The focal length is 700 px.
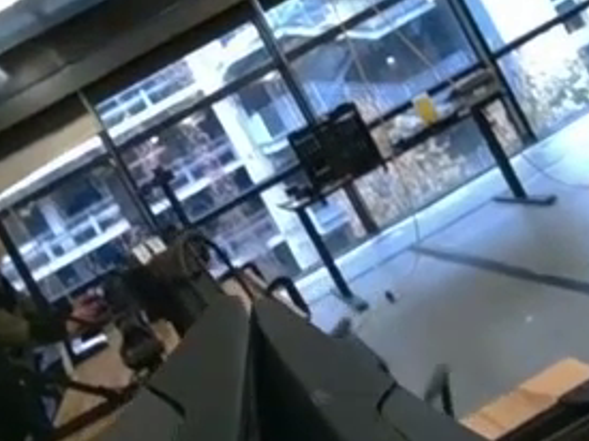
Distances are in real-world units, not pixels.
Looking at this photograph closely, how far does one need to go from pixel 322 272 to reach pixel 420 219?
0.726m

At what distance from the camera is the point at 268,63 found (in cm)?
450.0

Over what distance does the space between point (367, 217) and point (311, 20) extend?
1319mm

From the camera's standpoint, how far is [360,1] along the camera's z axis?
4556mm

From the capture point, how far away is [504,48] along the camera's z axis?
4.658m

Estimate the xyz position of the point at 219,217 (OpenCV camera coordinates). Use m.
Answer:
(-0.495, -0.022, 4.500)

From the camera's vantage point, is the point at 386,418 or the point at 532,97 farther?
the point at 532,97

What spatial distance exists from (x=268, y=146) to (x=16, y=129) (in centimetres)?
162.9

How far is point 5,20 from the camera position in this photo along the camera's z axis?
12.660 ft

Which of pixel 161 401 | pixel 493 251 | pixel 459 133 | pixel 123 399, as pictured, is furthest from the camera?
pixel 459 133

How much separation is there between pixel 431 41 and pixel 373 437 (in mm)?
4789

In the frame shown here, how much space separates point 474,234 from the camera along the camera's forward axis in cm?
476.5

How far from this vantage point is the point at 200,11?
4.385 metres

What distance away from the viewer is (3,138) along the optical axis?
13.971 feet

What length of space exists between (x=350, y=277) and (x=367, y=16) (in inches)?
66.68

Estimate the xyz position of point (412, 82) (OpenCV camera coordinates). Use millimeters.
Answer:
(741, -893, 4627)

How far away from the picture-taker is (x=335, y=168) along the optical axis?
4577 millimetres

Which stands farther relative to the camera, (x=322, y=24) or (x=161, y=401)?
(x=322, y=24)

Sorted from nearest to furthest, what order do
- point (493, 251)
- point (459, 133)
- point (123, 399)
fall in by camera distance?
point (123, 399)
point (493, 251)
point (459, 133)

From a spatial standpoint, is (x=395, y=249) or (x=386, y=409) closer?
(x=386, y=409)

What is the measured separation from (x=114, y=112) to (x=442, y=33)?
2.171m

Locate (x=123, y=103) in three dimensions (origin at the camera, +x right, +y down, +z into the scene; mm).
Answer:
(-1105, -752, 4378)

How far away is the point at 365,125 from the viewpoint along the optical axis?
180.41 inches
